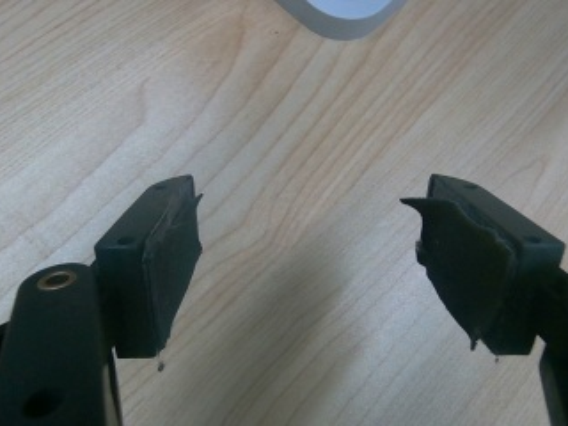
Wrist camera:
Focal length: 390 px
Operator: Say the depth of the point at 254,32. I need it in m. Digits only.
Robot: 0.160
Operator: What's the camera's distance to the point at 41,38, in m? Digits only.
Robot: 0.149
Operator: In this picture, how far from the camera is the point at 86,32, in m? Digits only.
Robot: 0.151
